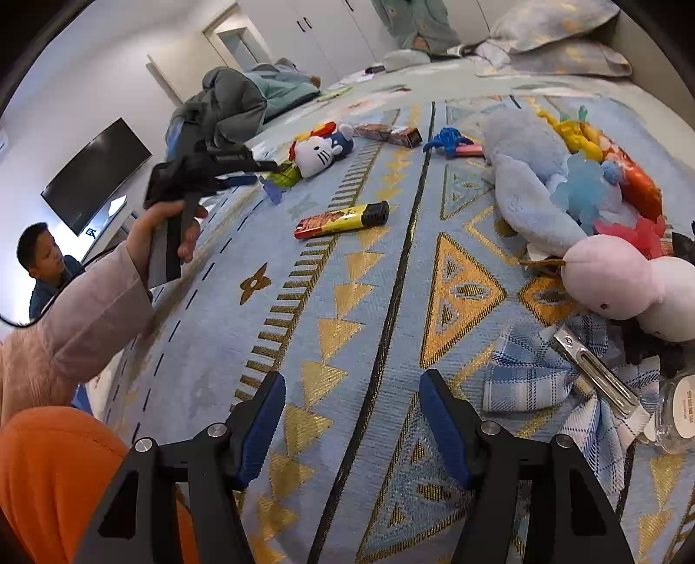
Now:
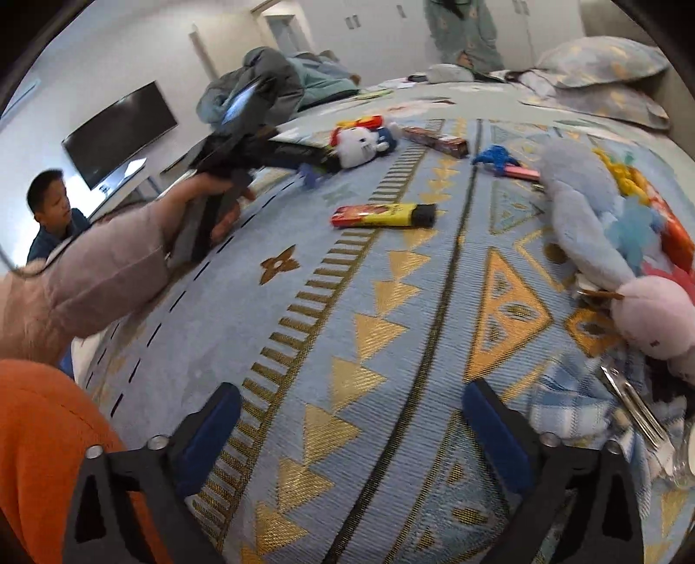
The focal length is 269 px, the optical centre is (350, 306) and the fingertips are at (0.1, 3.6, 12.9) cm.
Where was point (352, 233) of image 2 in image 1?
[314, 242]
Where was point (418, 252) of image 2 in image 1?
[372, 251]
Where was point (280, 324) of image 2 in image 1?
[259, 338]
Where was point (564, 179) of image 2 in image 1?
[505, 151]
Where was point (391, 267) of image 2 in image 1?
[348, 270]
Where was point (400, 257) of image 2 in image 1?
[357, 258]
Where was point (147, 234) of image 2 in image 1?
[123, 270]
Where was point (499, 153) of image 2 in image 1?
[448, 135]
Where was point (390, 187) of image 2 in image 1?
[347, 190]
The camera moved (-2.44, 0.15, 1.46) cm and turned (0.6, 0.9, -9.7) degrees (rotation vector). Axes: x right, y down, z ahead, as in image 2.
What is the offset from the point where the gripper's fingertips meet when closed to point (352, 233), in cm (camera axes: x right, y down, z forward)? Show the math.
In image 1: (314, 242)
Lens distortion: small
With the camera's turn undone = (314, 242) rotated by (-0.6, -0.9, 9.7) degrees = (321, 239)
Parallax in x = 321 - 352 = -31 px
Pixels from centre = 321 - 350 = -29 px
Depth = (focal length · move right - pixels from centre · move ahead) / parallax = (269 · (-2.44) - (-29) · 1.46) / (-31) = (-656.36 - (-42.34)) / (-31) = -614.02 / (-31) = 19.8 cm
Right of the camera ≈ 0.2 cm
Down from the camera ≈ -5.6 cm
From the fingertips = (right, down, depth) - fingertips = (0.2, -5.6, 19.8) - (0.1, 3.6, 12.9) = (0.1, -9.2, 6.9) cm
Between the fingers? no
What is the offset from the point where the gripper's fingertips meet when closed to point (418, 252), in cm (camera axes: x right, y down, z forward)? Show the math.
In image 1: (372, 251)
Lens distortion: small
With the camera's turn undone = (372, 251) rotated by (-0.6, -0.9, 9.7) degrees = (376, 258)
Parallax in x = 376 - 418 = -42 px
Pixels from centre = 376 - 350 = 26 px
Depth = (focal length · move right - pixels from centre · move ahead) / parallax = (269 · (-2.44) - 26 · 1.46) / (-42) = (-656.36 - 37.96) / (-42) = -694.32 / (-42) = 16.5 cm
Right of the camera ≈ 4.3 cm
Down from the camera ≈ -3.5 cm
From the fingertips = (right, down, depth) - fingertips = (4.3, -3.5, 16.5) - (0.1, 3.6, 12.9) = (4.2, -7.1, 3.6) cm
Between the fingers? no
